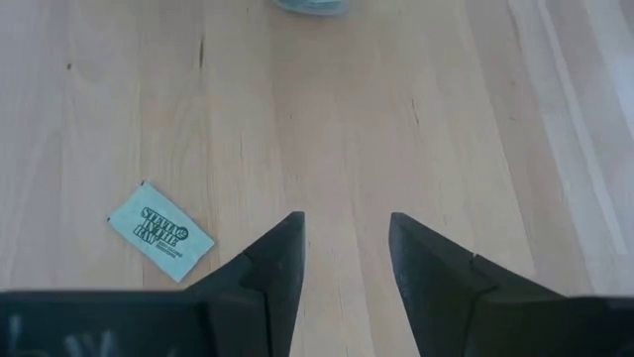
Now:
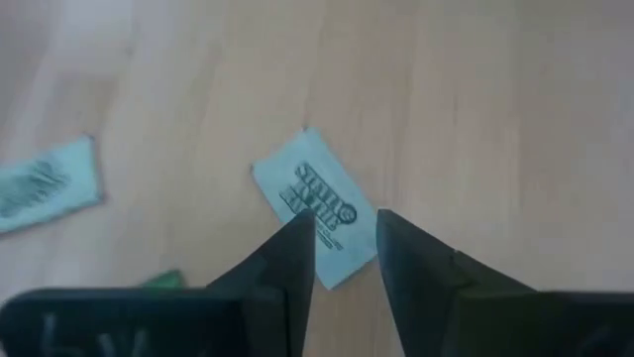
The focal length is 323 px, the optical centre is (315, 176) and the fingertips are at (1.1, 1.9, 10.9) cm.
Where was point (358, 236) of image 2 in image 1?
[190, 247]
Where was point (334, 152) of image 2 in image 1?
[166, 195]
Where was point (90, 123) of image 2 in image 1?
out of view
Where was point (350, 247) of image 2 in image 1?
[186, 254]
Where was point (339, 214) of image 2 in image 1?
[176, 235]
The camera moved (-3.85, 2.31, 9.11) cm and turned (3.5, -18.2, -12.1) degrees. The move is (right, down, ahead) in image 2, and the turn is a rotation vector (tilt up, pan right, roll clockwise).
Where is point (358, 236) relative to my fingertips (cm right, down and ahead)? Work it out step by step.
Same point in image 1: (190, 247)
Lens distortion: small
With the camera's turn undone = (190, 247) rotated by (-3.5, 18.2, 12.1) degrees = (284, 246)
Parallax in x = 284 - 358 = -74 px
Pixels from centre = 284 - 315 = -31 px
Depth = (focal length * move right - pixels from centre * move ahead) / parallax = (323 * (-3.85) - (-31) * 9.11) / (-74) = (-1243.55 - (-282.41)) / (-74) = -961.14 / (-74) = 13.0 cm
Right of the camera = (x - centre x) * depth / focal length = (358 - 315) * 13.0 / 323 = 1.7 cm
Down from the camera = (y - centre y) * depth / focal length = (236 - 176) * 13.0 / 323 = 2.4 cm
Offset = (right, down, depth) - fingertips = (1.7, 2.4, 13.0) - (1.1, 1.9, 10.9) = (0.6, 0.5, 2.1) cm
Would closing now pinch that exact spot? no
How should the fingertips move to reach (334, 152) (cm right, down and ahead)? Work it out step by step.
Same point in image 1: (166, 195)
Lens distortion: small
With the camera's turn undone = (166, 195) rotated by (-3.5, 18.2, 12.1) degrees = (274, 194)
Parallax in x = 274 - 334 = -60 px
Pixels from centre = 274 - 315 = -41 px
Depth = (focal length * move right - pixels from centre * move ahead) / parallax = (323 * (-3.85) - (-41) * 9.11) / (-60) = (-1243.55 - (-373.51)) / (-60) = -870.04 / (-60) = 14.5 cm
Right of the camera = (x - centre x) * depth / focal length = (334 - 315) * 14.5 / 323 = 0.9 cm
Down from the camera = (y - centre y) * depth / focal length = (152 - 176) * 14.5 / 323 = -1.1 cm
Offset = (right, down, depth) - fingertips = (0.9, -1.1, 14.5) - (1.1, 1.9, 10.9) = (-0.2, -3.0, 3.6) cm
Would closing now pinch that exact spot? no
